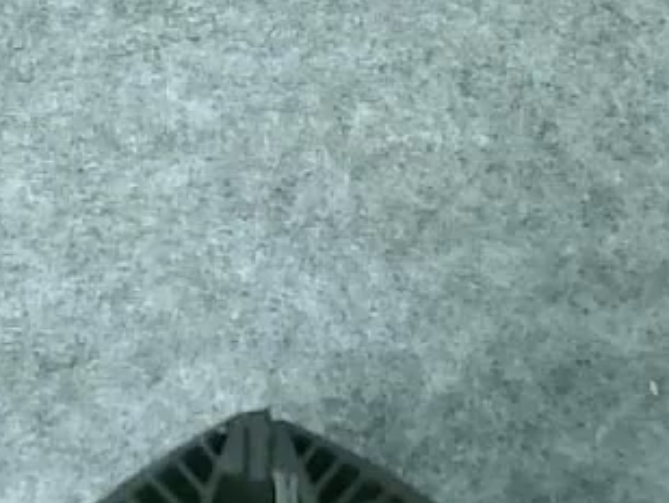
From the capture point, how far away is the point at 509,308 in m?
0.18

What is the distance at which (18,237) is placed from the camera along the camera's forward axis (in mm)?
186

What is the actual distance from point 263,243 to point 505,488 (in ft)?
0.21

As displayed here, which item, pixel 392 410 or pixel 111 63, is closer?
pixel 392 410

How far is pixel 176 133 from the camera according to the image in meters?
0.20

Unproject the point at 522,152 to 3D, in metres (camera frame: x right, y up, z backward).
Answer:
(0.038, 0.020, -0.199)

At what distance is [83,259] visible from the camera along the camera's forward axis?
0.607ft

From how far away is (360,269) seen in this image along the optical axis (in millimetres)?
187

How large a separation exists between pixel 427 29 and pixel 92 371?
0.10m

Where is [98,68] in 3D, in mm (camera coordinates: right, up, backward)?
(-49, 38, -203)

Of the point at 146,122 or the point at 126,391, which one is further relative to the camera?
the point at 146,122

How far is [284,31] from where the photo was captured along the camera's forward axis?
8.22 inches

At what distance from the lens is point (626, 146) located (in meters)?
0.20

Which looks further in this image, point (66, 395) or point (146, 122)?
point (146, 122)

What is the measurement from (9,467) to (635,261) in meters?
0.12

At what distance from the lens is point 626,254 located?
0.624 ft

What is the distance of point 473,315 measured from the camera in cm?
18.4

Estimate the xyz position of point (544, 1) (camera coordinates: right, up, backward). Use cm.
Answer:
(4.6, 5.5, -21.5)

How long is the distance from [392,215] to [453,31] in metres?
0.05

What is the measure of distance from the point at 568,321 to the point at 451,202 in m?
0.03
